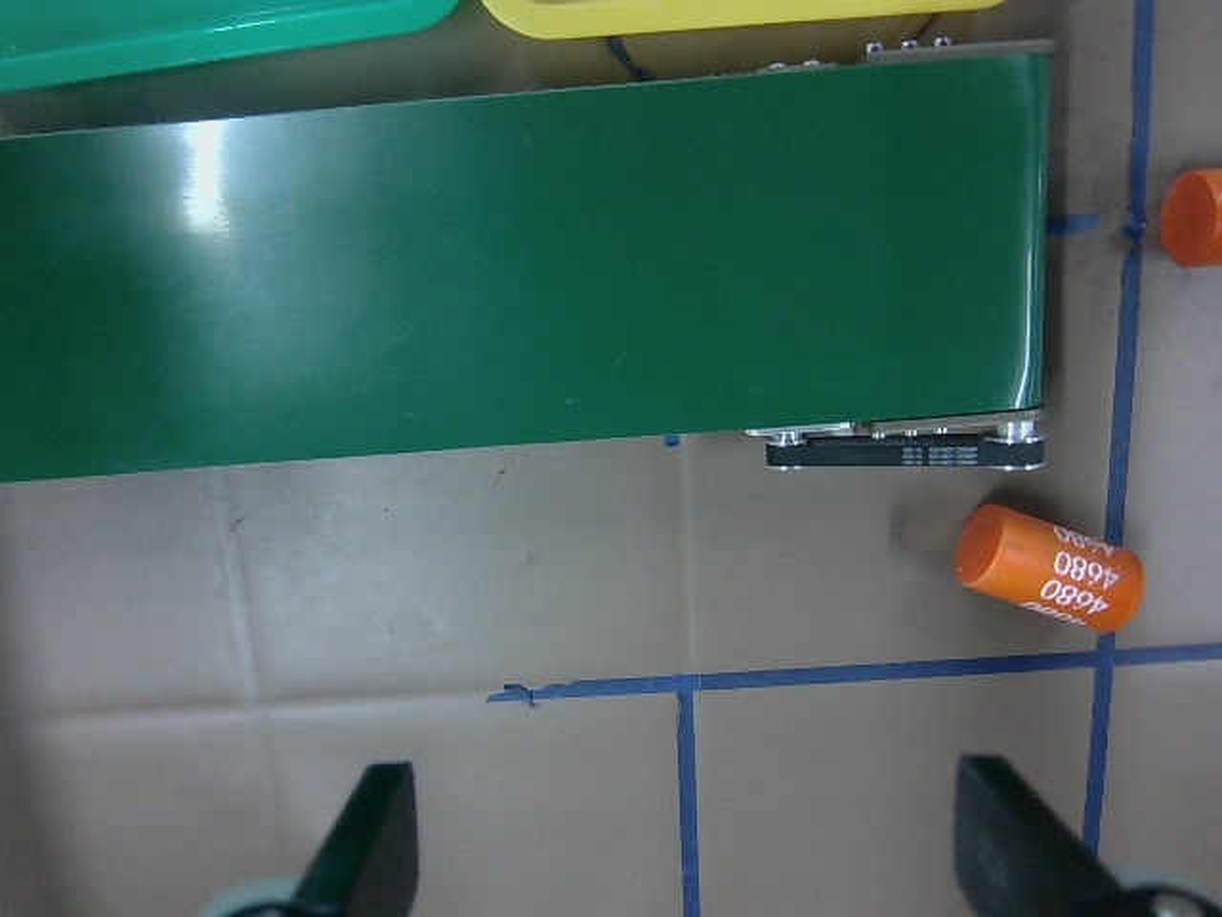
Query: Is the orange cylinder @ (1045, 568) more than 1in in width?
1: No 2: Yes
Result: 2
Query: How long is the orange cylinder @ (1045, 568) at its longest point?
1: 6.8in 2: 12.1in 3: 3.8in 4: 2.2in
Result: 3
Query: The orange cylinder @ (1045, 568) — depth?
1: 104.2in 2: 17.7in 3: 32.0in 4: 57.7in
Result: 2
